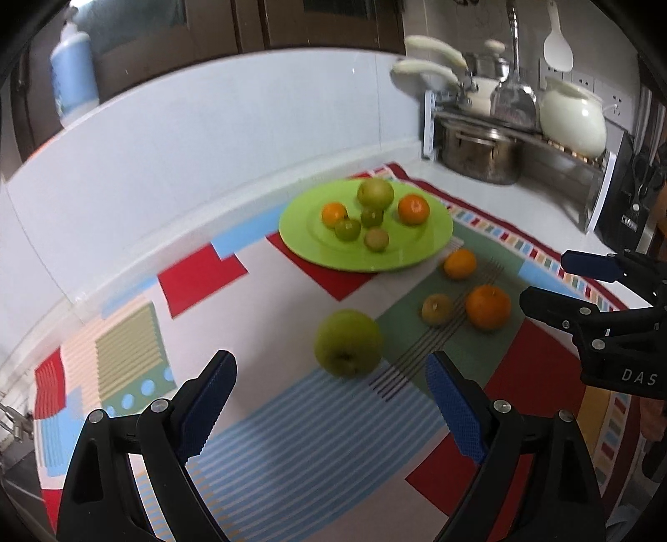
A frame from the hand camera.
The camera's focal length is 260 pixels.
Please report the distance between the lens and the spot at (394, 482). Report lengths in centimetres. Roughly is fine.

12 centimetres

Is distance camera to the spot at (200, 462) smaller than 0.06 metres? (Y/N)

N

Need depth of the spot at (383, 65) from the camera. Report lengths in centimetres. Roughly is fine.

34 centimetres

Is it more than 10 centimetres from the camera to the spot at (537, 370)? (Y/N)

Y

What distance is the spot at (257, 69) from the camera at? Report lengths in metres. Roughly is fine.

0.24 metres

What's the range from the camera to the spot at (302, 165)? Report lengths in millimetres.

369 millimetres

